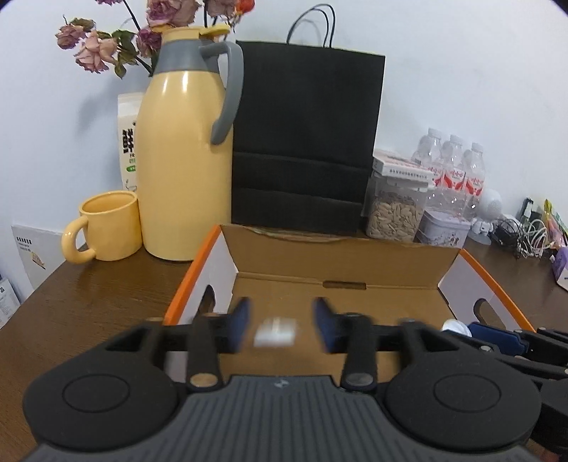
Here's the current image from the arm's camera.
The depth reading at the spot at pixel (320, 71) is 36.2 centimeters.
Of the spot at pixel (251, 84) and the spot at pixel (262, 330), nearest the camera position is the spot at pixel (262, 330).
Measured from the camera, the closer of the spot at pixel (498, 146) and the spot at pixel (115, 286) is the spot at pixel (115, 286).
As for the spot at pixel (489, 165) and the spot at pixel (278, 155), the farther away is the spot at pixel (489, 165).
